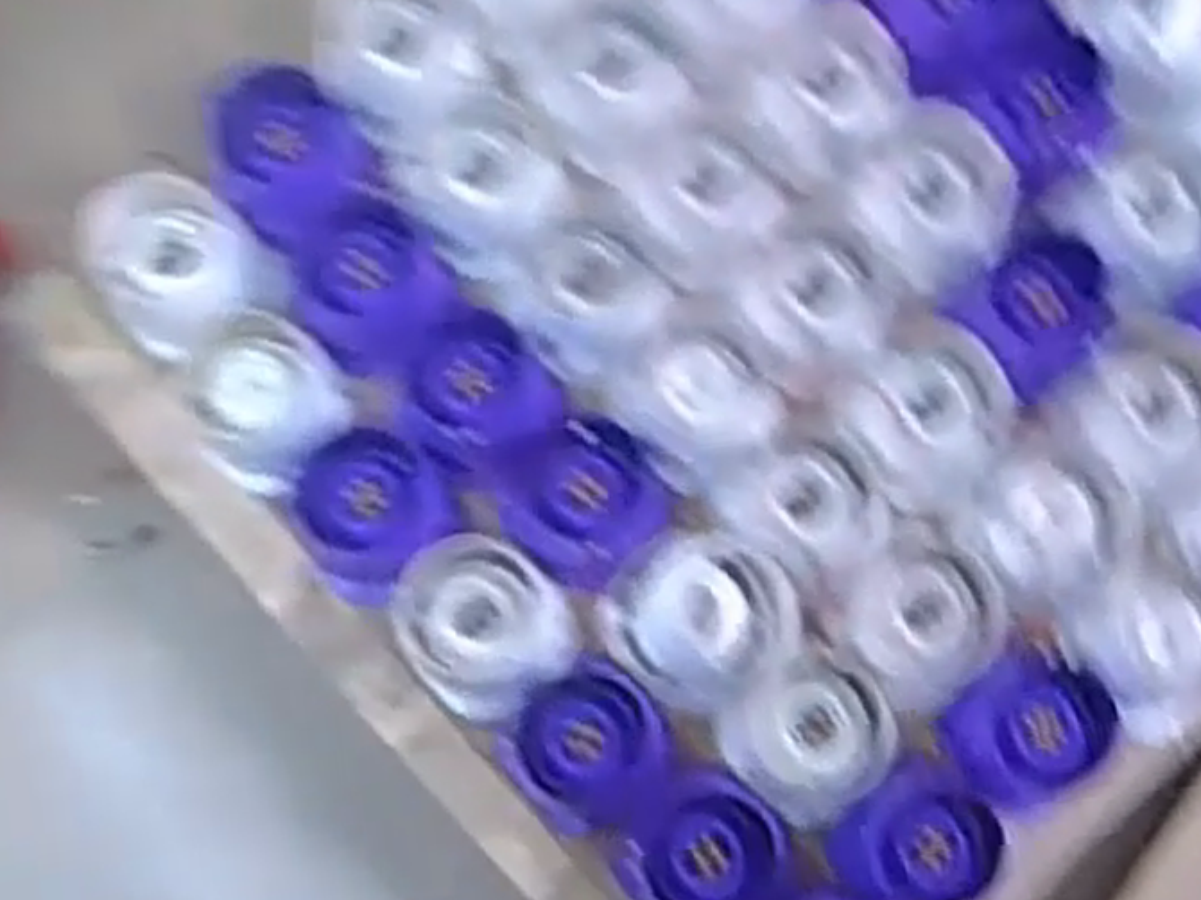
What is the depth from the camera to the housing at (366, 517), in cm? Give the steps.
Edges: (318, 570), (436, 461)
Physical size across the line of sight ≈ 13.9 cm
Apparent size = sqrt((436 - 318)^2 + (570 - 461)^2) = 161 px
Focal length ≈ 1410 px
Depth = focal length * physical size / apparent size = 1410 * 13.9 / 161 = 121.7 cm
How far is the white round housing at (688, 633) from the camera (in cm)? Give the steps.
Edges: (641, 683), (774, 556)
Physical size across the line of sight ≈ 15.9 cm
Apparent size = sqrt((774 - 641)^2 + (683 - 556)^2) = 184 px
Depth = focal length * physical size / apparent size = 1410 * 15.9 / 184 = 121.8 cm
